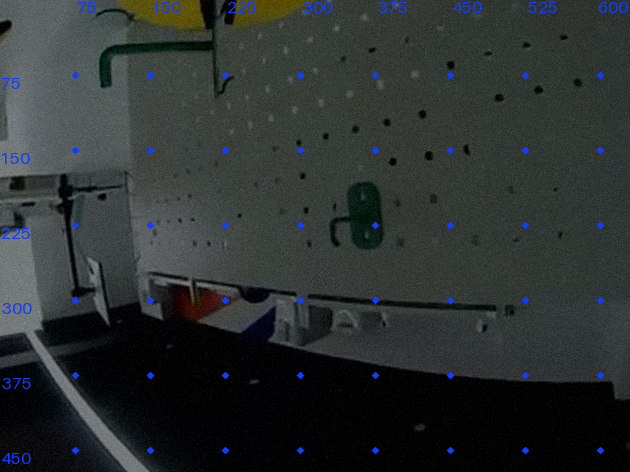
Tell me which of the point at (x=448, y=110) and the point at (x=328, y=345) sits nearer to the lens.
point at (x=448, y=110)

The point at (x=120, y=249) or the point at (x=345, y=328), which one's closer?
point at (x=345, y=328)

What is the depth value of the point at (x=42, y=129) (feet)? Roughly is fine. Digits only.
3

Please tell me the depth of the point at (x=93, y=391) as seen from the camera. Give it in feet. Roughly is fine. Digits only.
11

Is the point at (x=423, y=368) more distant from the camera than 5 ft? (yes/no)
Yes.

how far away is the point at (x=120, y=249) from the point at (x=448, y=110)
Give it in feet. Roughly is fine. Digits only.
17

